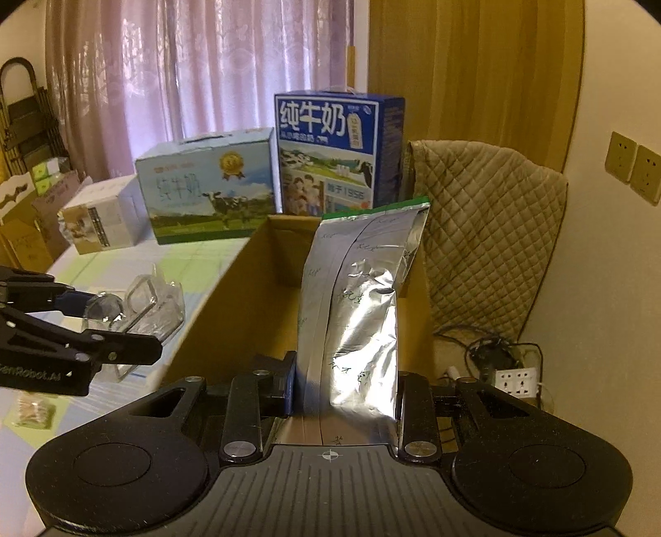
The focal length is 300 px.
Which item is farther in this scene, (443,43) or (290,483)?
(443,43)

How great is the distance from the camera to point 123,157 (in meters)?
1.345

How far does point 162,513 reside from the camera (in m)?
0.035

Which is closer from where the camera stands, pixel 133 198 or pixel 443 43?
pixel 443 43

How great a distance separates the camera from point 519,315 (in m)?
0.740

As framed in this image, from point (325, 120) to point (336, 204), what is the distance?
0.507 ft

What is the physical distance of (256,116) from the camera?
1300mm

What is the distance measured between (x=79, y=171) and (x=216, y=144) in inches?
65.59

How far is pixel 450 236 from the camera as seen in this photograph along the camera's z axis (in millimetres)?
621

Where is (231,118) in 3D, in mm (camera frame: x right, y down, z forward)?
(-478, -806, 1276)

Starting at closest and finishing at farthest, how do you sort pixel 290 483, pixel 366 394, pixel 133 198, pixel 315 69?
pixel 290 483 → pixel 366 394 → pixel 133 198 → pixel 315 69

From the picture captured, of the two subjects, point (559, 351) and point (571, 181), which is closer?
point (571, 181)

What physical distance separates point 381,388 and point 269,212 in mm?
536

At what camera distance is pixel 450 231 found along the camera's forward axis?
61.6 cm

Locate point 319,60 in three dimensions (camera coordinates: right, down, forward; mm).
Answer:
(-47, -959, 1060)

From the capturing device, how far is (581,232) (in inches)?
20.59

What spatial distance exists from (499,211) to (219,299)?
59.0cm

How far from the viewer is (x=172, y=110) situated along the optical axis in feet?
3.946

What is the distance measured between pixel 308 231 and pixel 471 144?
0.397 metres

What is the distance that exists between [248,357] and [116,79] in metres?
1.692

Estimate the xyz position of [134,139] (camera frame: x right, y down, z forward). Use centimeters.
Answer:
(-105.9, -79.7, 128.9)

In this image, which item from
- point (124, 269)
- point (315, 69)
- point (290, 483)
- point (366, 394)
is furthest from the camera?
point (315, 69)

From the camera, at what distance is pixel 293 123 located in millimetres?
501
